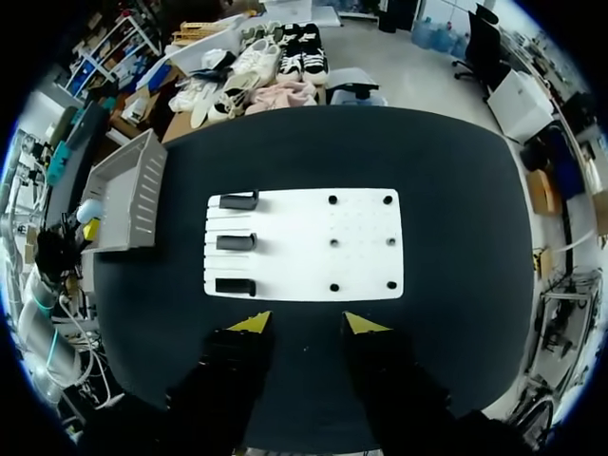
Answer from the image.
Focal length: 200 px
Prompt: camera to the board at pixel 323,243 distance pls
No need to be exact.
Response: 27 cm

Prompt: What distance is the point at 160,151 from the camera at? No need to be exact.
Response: 31 cm

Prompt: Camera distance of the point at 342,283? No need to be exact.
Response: 27 cm

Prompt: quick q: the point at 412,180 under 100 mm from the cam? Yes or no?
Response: No

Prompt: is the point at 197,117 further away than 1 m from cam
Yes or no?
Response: No

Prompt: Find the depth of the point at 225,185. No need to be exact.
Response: 31 cm

